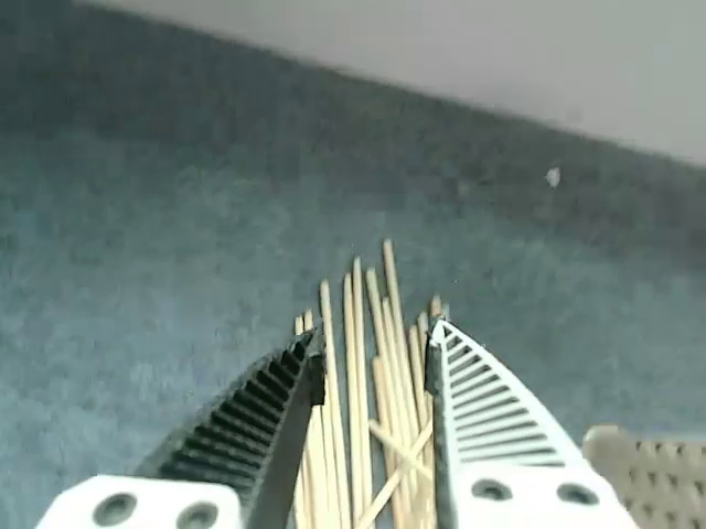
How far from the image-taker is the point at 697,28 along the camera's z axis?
0.28 m

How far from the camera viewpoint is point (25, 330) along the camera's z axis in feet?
0.95

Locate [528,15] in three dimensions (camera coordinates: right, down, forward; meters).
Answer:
(0.108, -0.151, 0.305)

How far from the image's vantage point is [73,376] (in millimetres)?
285

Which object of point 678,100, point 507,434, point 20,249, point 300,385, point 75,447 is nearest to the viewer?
point 507,434

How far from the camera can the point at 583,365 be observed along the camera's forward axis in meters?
0.31

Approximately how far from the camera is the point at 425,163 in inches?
13.57

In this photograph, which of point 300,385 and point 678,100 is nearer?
point 300,385

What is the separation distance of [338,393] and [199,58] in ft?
0.84

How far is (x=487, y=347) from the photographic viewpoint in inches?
12.10

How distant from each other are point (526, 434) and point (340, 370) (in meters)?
0.21

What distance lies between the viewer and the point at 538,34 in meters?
0.32

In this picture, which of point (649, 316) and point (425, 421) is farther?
point (649, 316)

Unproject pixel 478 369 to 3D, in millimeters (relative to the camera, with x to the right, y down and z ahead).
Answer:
(27, 22, 106)

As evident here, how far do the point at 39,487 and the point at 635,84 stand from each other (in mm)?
439

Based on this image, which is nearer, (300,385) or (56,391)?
(300,385)

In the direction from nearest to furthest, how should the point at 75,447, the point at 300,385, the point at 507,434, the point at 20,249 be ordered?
1. the point at 507,434
2. the point at 300,385
3. the point at 75,447
4. the point at 20,249

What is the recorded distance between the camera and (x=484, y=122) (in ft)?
1.18

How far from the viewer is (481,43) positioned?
1.095ft

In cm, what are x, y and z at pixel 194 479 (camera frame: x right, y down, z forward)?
(-2.5, 3.5, 8.1)

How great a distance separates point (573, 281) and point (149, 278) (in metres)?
0.27

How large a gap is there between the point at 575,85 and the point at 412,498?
293mm

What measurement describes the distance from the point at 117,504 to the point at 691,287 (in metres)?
0.36
